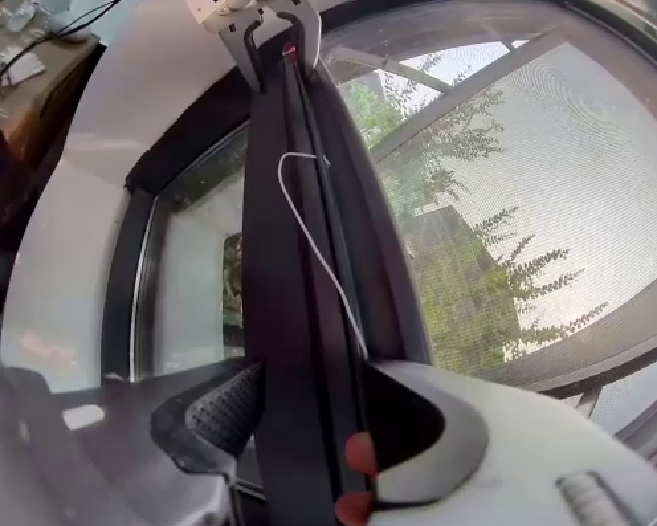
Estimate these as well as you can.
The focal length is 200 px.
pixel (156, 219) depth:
529 mm
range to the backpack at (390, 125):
no backpack visible
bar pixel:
(302, 319)
